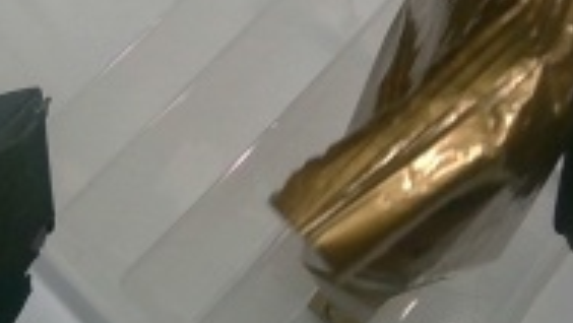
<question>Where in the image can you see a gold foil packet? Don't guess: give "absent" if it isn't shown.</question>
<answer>x=501, y=28</answer>
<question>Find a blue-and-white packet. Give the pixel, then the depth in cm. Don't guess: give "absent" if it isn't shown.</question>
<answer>absent</answer>
